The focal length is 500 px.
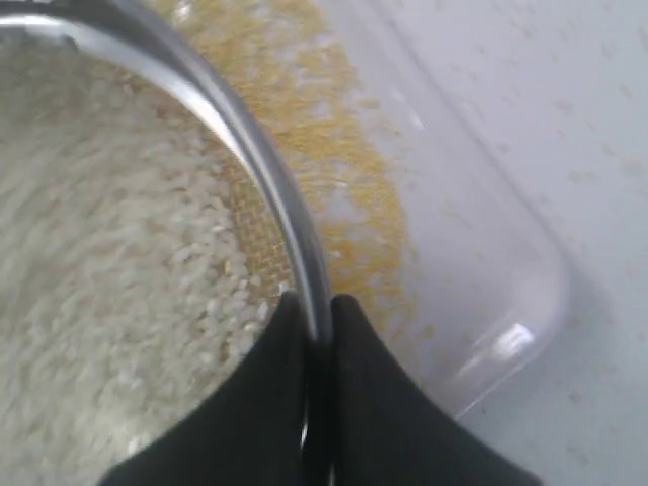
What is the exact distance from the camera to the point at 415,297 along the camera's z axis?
195 mm

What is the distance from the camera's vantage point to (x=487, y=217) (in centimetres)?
19.1

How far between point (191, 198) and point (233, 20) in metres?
0.09

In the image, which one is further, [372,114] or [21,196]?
[372,114]

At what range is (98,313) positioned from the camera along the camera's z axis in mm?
136

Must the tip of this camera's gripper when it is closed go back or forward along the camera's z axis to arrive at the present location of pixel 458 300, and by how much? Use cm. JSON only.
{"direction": "forward", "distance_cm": 7.4}

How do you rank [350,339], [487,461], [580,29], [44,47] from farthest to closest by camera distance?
[580,29], [44,47], [350,339], [487,461]

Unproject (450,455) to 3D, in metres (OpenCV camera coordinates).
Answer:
(0.017, 0.031, 0.066)

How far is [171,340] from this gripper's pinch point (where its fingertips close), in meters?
0.04

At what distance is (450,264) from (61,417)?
0.452ft

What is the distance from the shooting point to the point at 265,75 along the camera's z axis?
0.19 meters

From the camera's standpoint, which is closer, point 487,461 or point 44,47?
point 487,461

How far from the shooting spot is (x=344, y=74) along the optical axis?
0.630 feet

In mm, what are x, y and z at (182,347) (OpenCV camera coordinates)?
(-37, 34, 133)

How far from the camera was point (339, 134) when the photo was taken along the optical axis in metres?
0.19

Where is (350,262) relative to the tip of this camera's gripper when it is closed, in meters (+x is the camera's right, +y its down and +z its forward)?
(0.012, -0.016, 0.076)

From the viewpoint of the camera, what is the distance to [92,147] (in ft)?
0.44

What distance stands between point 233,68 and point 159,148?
2.86 inches

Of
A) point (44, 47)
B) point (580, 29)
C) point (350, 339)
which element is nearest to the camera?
point (350, 339)

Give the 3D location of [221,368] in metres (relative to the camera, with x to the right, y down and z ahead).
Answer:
(-0.027, 0.039, 0.132)

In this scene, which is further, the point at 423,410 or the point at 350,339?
the point at 350,339

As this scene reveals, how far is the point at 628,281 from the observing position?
7.43 inches

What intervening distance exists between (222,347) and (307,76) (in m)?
0.11

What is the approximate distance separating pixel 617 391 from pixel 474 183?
95 millimetres

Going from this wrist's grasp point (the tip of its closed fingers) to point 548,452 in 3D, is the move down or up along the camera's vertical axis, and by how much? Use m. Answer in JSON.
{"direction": "down", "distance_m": 0.057}

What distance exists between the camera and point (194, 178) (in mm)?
136

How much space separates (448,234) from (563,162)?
0.164 feet
